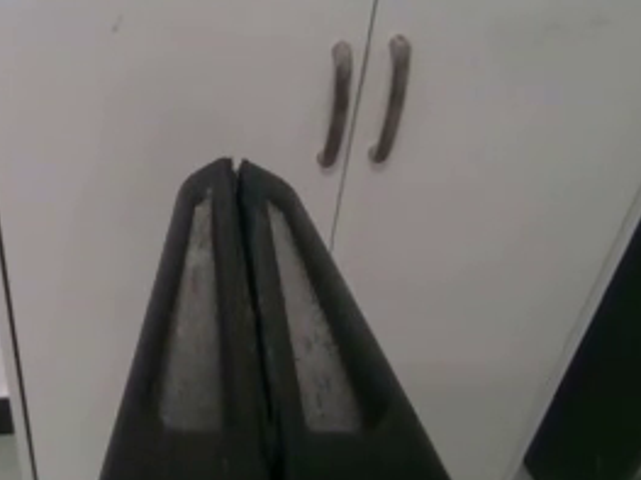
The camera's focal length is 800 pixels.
Can you tell how far the spot at pixel (413, 261) is from the camera (inches)? Use a full sentence.
The camera depth at the spot at pixel (413, 261) is 25 in.
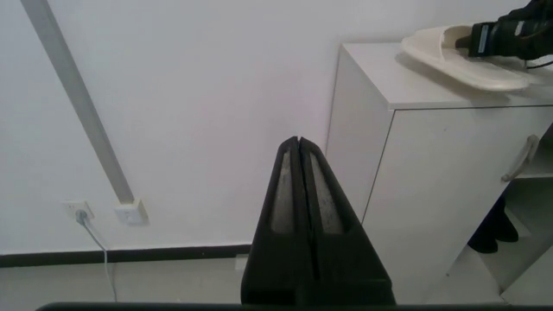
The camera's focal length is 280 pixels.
Can you tell how far the spot at pixel (431, 79) is from the camera (inches)? Use a full sentence.
The camera depth at the spot at pixel (431, 79) is 16 in.
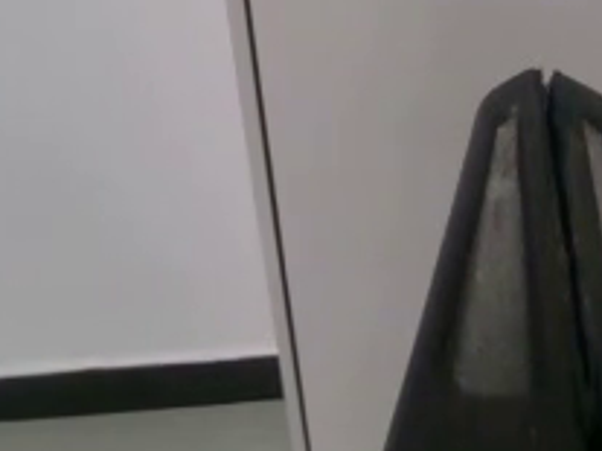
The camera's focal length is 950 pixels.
Can you tell how far the spot at pixel (164, 353) is from the camera (inches)? Use a full sentence.
The camera depth at the spot at pixel (164, 353) is 42 in.
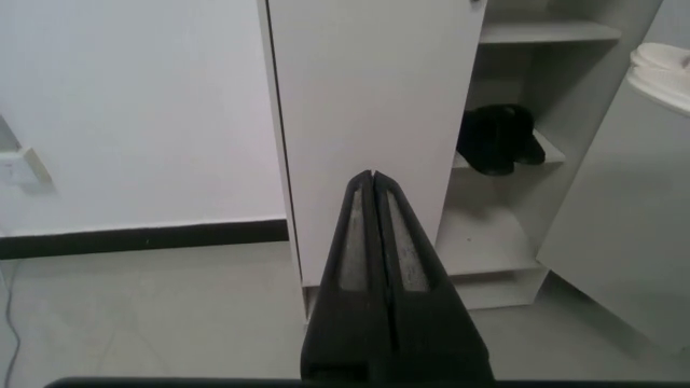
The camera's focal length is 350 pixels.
Can you tell how far the spot at pixel (584, 360) is from the camera (inches)? Use a full sentence.
The camera depth at the spot at pixel (584, 360) is 28 in.
